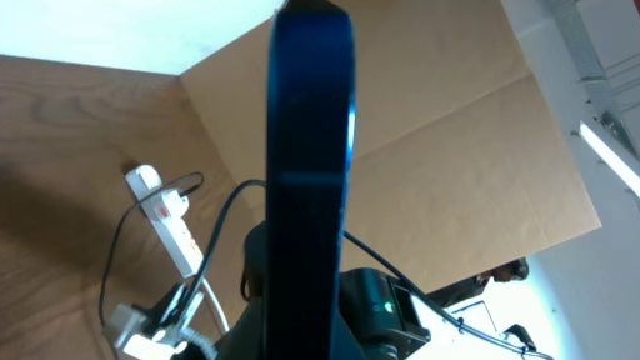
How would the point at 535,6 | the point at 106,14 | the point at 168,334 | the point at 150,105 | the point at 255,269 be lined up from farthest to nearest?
1. the point at 535,6
2. the point at 150,105
3. the point at 106,14
4. the point at 255,269
5. the point at 168,334

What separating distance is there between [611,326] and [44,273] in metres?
4.322

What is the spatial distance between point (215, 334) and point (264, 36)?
69.5 cm

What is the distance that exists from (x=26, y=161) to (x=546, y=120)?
1000mm

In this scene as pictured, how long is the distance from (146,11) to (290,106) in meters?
0.688

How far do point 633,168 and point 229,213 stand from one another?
2948 mm

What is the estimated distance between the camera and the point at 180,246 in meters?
0.675

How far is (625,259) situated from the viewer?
11.330 feet

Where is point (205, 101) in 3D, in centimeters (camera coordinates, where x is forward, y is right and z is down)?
(105.9, -30.4, -20.7)

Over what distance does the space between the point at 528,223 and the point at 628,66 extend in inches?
95.42

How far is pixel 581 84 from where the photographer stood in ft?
10.513

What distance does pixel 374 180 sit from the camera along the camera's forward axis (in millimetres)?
1025

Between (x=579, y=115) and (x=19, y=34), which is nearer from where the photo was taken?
(x=19, y=34)

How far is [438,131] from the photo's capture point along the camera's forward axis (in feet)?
3.207

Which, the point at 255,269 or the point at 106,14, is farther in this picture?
the point at 106,14

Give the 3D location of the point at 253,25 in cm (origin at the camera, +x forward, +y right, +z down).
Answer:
(98.6, -16.5, -38.0)

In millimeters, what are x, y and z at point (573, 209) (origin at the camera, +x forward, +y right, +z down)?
(985, 593, 69)

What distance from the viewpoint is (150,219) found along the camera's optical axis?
66.5cm

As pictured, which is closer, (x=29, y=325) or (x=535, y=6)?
(x=29, y=325)

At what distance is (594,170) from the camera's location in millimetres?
3362

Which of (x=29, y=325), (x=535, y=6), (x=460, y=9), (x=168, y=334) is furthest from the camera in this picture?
(x=535, y=6)

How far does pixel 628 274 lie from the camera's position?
3.471m

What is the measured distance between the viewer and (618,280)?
11.447ft
